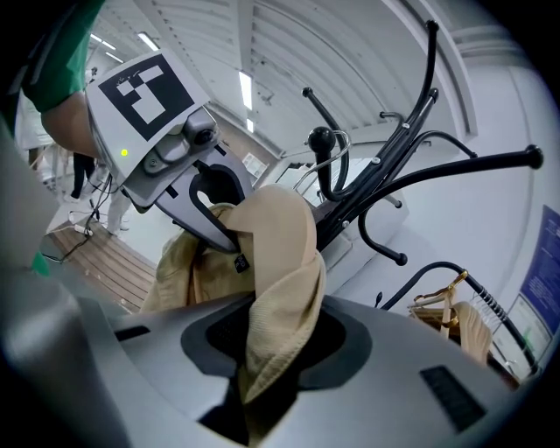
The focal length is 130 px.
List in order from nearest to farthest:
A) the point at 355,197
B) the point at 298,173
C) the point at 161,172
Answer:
1. the point at 161,172
2. the point at 355,197
3. the point at 298,173

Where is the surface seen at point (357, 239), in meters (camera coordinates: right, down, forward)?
(0.338, 0.066, 0.527)

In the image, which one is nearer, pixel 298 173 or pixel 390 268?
pixel 390 268

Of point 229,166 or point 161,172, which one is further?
point 229,166

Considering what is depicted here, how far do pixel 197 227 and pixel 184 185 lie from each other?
39 mm

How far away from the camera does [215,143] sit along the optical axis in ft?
0.383

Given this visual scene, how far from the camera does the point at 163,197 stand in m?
0.087

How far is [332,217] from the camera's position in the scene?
0.570 feet

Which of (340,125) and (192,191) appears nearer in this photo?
(192,191)

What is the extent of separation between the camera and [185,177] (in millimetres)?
99

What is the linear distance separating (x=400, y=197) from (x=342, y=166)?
1.793 feet

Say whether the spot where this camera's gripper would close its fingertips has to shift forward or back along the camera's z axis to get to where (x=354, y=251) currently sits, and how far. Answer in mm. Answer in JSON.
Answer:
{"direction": "forward", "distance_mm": 446}

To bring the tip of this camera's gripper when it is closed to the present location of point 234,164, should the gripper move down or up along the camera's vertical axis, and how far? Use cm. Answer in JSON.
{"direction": "up", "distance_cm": 12.0}

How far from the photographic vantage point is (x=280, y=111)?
229.9 centimetres

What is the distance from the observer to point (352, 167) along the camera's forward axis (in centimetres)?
55.2

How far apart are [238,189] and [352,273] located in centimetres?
70.4

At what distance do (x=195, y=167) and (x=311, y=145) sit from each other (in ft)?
0.342

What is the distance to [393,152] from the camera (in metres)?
0.147

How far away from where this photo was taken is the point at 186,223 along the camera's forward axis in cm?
10.1

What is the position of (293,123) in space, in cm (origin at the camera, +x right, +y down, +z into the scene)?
(30.0, -221.0, 249.0)

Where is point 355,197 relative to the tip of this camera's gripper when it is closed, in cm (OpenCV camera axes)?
(10.8, -8.9, 5.4)

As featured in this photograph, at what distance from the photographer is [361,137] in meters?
1.322

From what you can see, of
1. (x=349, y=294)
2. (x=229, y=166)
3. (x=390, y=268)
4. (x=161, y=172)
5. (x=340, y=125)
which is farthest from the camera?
(x=340, y=125)

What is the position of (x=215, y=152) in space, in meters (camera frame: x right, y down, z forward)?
(-0.068, -0.075, 0.121)

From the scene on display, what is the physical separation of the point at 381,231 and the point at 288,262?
0.669 metres

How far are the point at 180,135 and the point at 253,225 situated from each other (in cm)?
10.1

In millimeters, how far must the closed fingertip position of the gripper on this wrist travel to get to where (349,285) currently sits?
725
